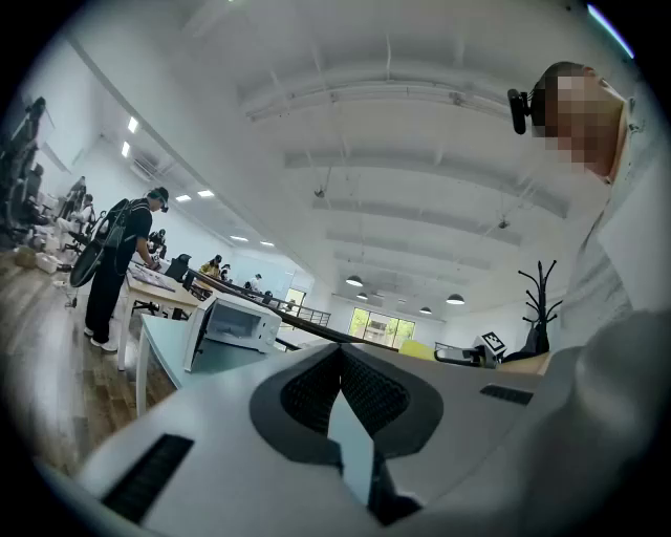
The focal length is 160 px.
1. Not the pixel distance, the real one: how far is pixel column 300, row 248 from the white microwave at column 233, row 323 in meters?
3.56
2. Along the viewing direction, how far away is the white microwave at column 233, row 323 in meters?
0.89
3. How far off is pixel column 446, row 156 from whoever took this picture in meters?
1.84
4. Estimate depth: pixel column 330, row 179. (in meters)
3.08
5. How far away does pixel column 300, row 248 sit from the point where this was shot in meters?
4.31
